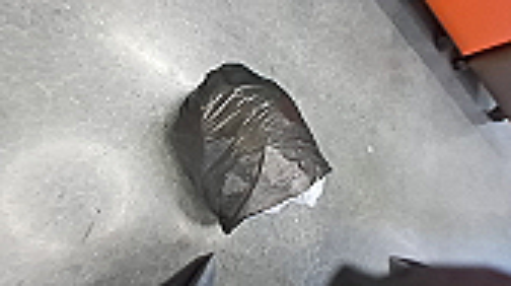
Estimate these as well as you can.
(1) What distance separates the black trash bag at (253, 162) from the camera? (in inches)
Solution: 19.9 in
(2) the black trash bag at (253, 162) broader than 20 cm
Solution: Yep
